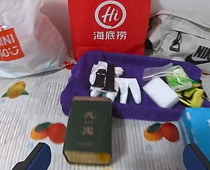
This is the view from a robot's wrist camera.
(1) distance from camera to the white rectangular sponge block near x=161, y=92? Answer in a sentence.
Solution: The camera is 37.2 centimetres from the white rectangular sponge block near x=161, y=92.
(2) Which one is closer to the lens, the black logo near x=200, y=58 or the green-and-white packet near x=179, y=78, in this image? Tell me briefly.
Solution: the green-and-white packet
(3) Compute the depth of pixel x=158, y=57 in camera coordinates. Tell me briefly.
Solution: Roughly 52.6 centimetres.
